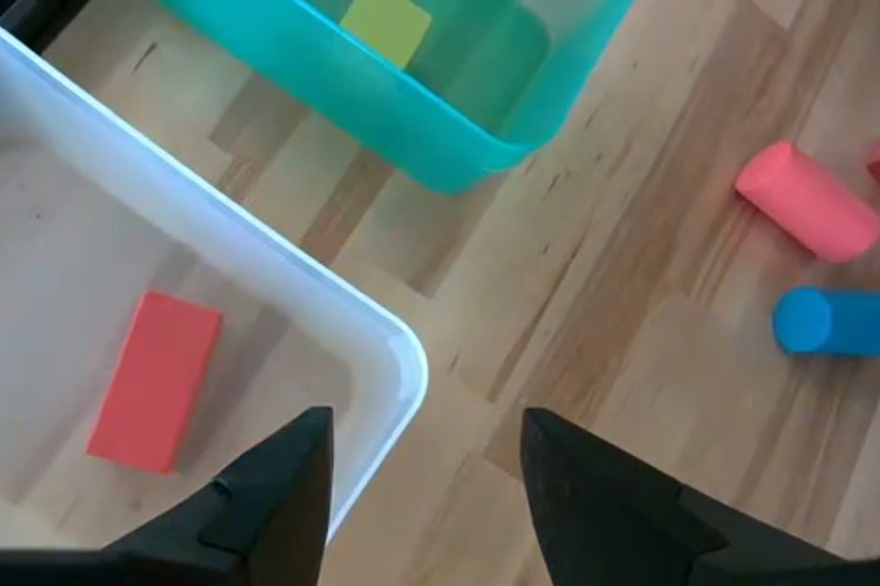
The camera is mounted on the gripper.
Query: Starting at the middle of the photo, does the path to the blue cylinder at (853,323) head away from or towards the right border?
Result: Towards
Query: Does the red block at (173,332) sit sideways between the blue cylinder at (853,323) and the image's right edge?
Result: No
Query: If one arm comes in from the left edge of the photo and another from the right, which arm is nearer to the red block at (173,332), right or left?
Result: Left
